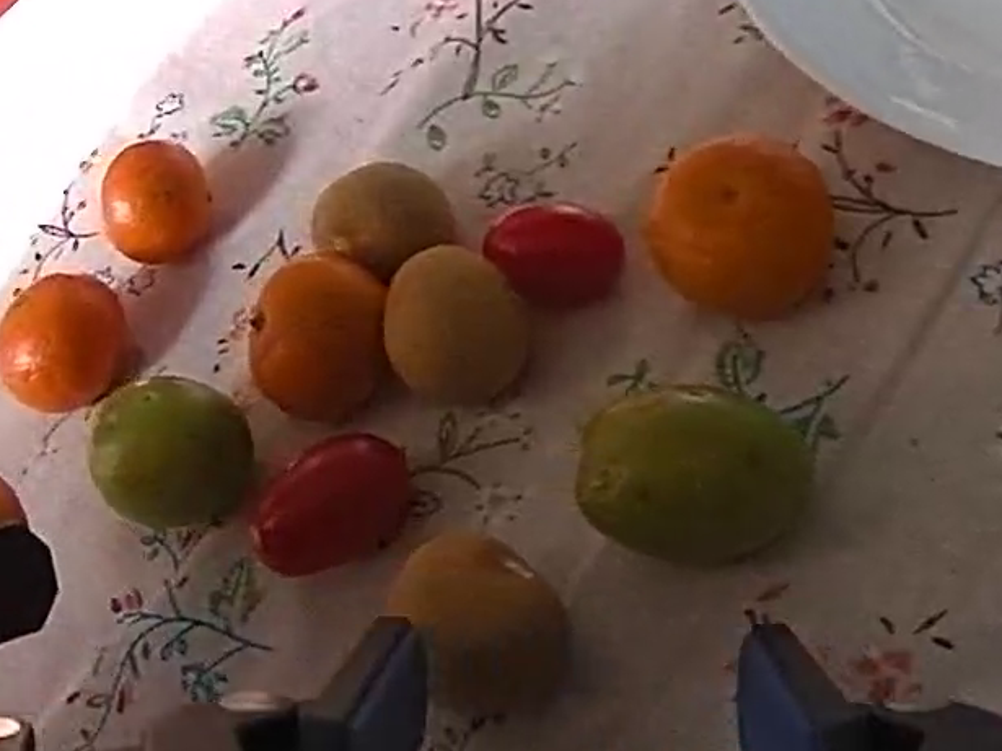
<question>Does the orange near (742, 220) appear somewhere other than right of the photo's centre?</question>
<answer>no</answer>
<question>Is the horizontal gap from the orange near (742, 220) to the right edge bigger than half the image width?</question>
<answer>no</answer>
